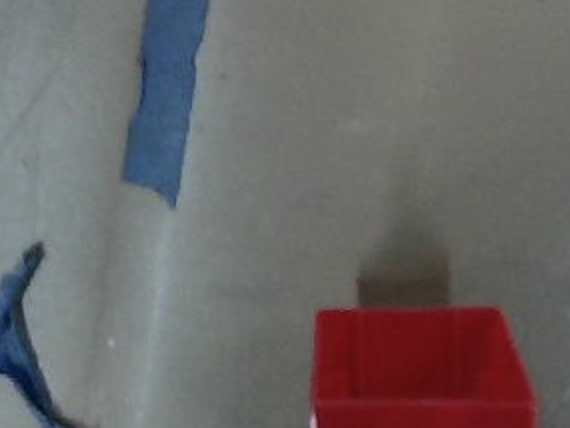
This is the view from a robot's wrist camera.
Judge whether point column 569, row 195 lies more than 30 cm away from the camera.
(a) Yes
(b) No
Answer: (b) No
What's the camera's distance to point column 11, row 423?
(a) 77 cm
(b) 18 cm
(c) 37 cm
(d) 158 cm
Answer: (b) 18 cm
Depth estimate for point column 49, row 113, please.
(a) 8 cm
(b) 16 cm
(c) 4 cm
Answer: (b) 16 cm
Give an estimate of the distance between point column 327, row 217 and point column 387, row 207.
Answer: 1 cm
Can you measure point column 11, row 423 to point column 569, row 195?
(a) 11 cm
(b) 6 cm
Answer: (a) 11 cm
